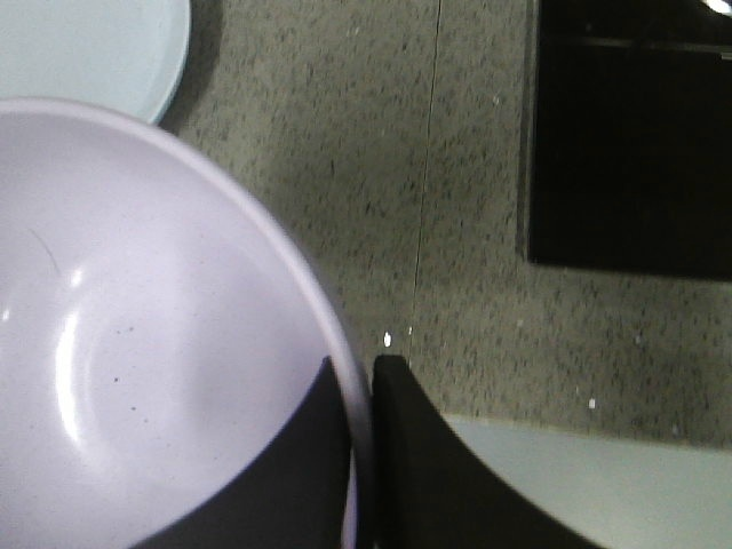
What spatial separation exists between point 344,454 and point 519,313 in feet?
0.73

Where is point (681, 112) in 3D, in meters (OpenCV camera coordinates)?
(0.177, -0.082, 0.324)

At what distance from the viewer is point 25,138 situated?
12.4cm

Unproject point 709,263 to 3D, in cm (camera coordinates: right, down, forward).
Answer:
(17.6, 0.3, 29.5)

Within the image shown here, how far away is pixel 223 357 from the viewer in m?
0.14

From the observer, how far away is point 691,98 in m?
0.33

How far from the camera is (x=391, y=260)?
30.4cm

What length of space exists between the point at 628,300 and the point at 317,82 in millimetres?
213

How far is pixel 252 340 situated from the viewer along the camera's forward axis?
136mm

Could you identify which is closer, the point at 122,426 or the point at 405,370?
the point at 405,370

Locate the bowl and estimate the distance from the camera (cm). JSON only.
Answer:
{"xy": [150, 344], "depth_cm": 14.4}

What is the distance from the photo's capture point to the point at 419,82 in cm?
33.8

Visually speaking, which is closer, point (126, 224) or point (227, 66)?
point (126, 224)

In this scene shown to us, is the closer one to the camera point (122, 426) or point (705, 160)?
point (122, 426)

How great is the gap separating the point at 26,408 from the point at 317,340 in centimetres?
8.1

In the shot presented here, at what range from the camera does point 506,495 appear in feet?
0.23

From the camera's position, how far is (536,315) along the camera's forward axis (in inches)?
11.38

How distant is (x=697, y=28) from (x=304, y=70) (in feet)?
0.77
